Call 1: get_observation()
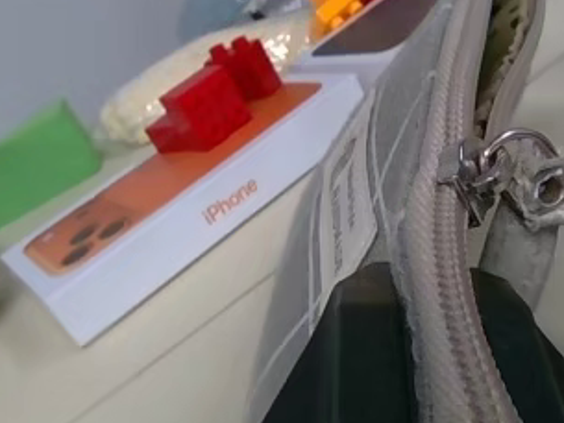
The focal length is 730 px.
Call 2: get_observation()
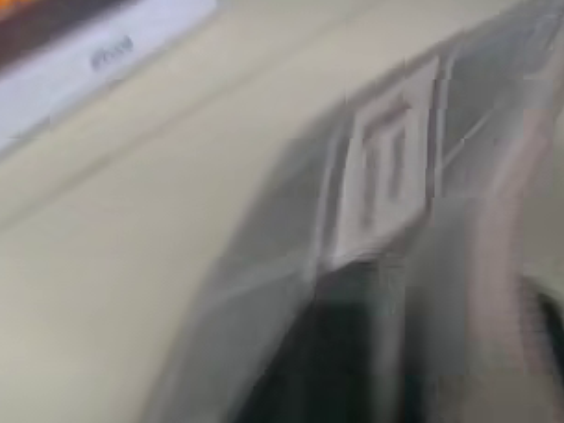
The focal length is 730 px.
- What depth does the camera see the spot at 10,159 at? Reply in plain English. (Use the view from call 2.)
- 30.6cm from the camera.
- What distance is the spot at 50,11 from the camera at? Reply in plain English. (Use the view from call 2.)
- 38.1cm, roughly.
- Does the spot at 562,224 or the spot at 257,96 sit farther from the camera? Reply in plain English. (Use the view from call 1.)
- I think the spot at 257,96.
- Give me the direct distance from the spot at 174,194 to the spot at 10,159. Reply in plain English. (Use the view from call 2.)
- 9.0cm or so.
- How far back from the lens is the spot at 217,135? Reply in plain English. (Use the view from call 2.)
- Depth: 28.9cm.
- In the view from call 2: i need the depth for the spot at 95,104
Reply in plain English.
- The depth is 33.8cm.
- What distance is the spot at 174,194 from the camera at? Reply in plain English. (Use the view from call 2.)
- Its depth is about 25.6cm.
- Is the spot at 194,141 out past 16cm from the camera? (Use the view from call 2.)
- yep
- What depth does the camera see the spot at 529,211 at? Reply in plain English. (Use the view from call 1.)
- 8.1cm.
